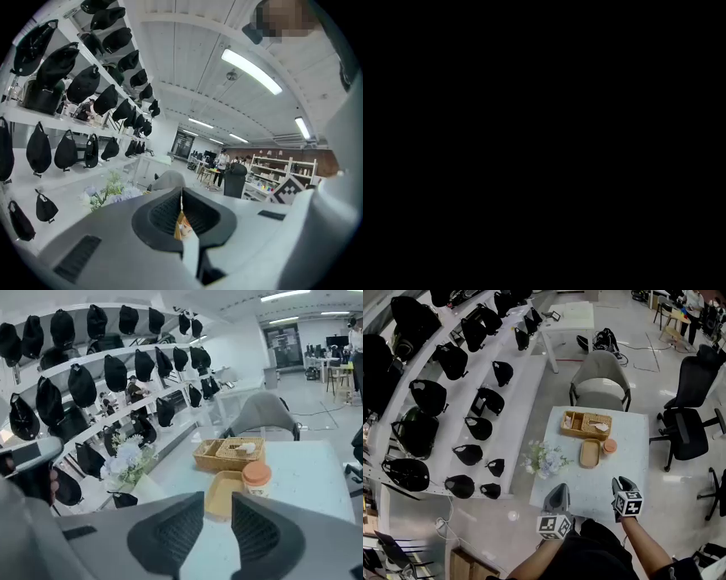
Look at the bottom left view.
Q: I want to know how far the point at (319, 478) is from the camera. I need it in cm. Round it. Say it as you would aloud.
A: twenty-five centimetres
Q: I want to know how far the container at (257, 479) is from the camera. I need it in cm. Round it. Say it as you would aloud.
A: twenty-eight centimetres
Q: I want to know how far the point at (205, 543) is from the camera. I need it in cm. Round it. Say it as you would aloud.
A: thirty-one centimetres
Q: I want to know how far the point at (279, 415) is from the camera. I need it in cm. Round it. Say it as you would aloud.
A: seventy-three centimetres
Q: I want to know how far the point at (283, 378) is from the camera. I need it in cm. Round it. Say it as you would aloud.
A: four hundred six centimetres
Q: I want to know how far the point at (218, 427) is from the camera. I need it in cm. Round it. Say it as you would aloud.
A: two hundred sixteen centimetres
